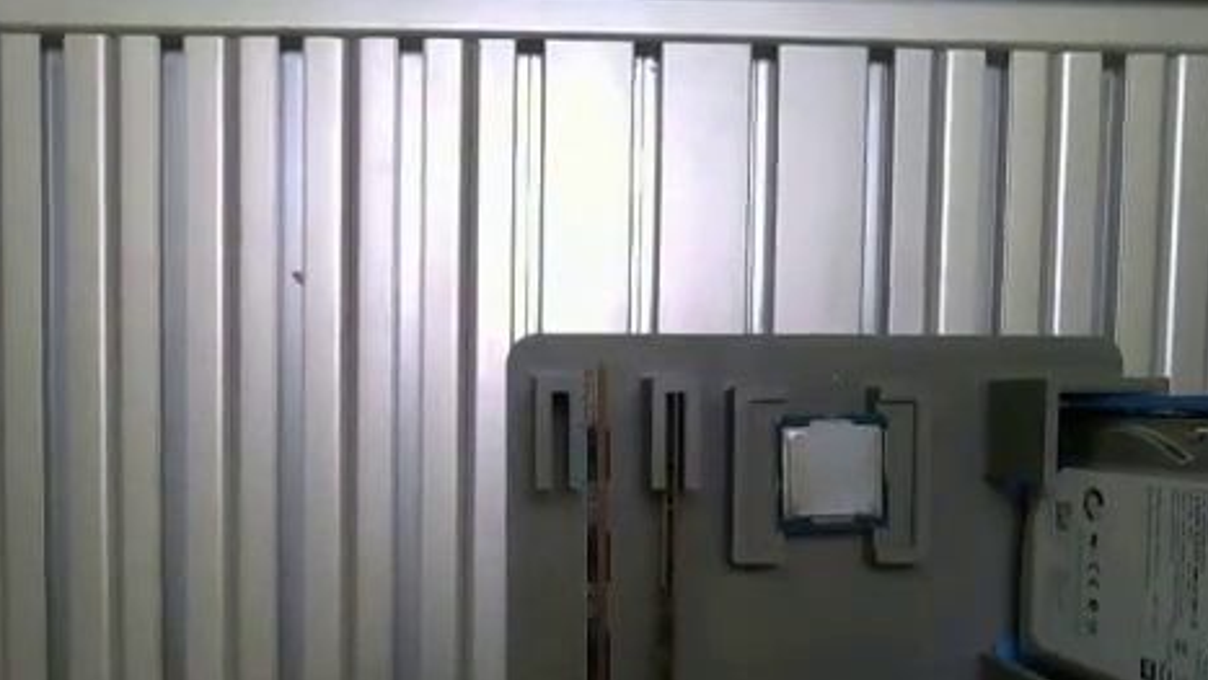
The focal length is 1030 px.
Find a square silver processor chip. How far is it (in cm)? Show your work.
Pixel: (826, 453)
Edges: (831, 420), (831, 528)
Size in pixels = 528 - 420 = 108 px
Real size ≈ 3.5 cm
Depth = focal length * real size / size in pixels = 1030 * 3.5 / 108 = 33.4 cm
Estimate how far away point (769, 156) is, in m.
0.340
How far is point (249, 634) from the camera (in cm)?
34.8
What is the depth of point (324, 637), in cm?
34.8
